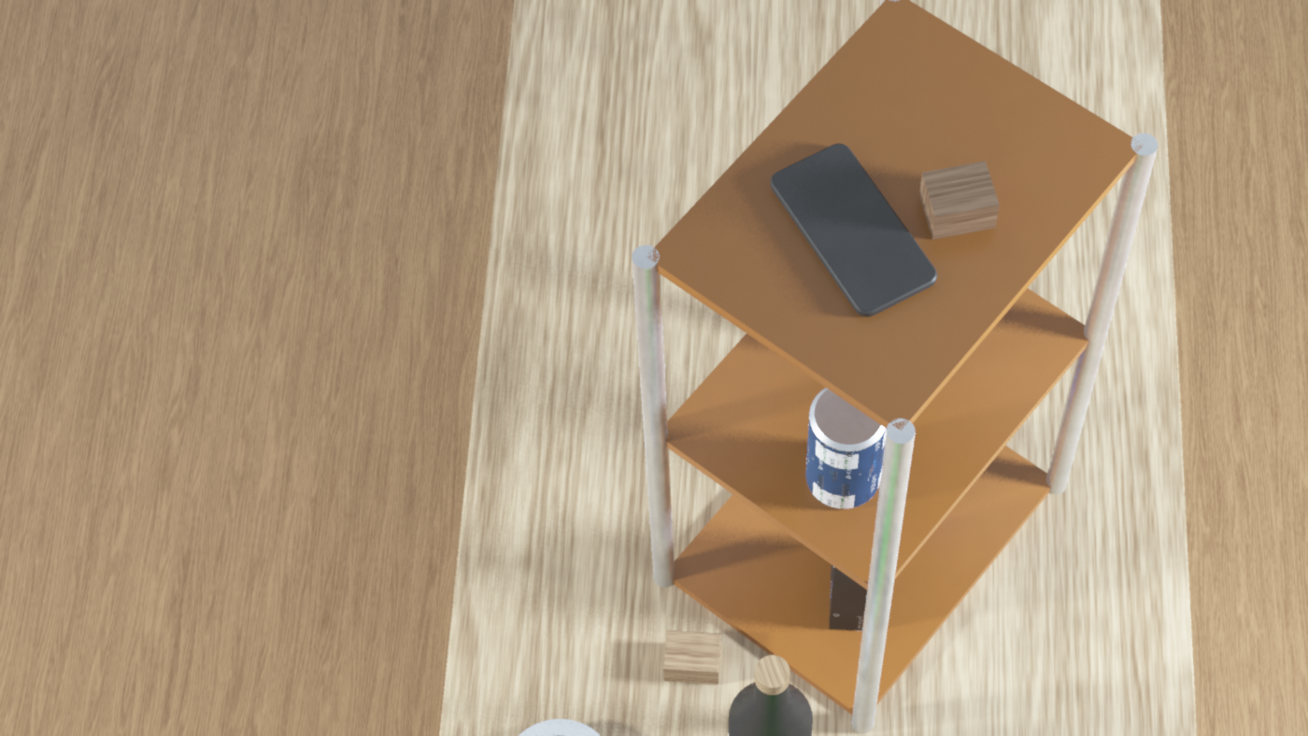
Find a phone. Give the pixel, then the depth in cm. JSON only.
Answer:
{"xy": [853, 230], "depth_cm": 196.8}

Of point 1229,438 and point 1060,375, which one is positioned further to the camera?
point 1229,438

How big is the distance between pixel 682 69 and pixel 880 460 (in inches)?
31.62

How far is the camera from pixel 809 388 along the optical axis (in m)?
2.259

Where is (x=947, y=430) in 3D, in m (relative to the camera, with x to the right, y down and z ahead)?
(0.262, 0.056, 2.235)

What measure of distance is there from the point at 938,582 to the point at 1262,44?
1578 mm

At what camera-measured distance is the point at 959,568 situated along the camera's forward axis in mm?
2505

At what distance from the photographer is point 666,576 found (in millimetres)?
2495

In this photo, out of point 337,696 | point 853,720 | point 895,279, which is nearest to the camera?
point 895,279

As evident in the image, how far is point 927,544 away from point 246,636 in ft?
3.878

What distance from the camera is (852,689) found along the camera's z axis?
244.7cm

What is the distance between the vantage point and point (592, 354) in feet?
8.686

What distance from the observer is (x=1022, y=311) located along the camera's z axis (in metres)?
2.291

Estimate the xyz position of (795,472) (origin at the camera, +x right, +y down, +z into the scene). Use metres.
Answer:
(0.126, 0.092, 2.219)

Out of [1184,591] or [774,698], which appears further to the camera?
[1184,591]

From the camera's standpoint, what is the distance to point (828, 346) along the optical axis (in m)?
1.928

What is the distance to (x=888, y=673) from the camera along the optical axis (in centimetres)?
245.4

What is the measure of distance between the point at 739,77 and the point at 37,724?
1302mm
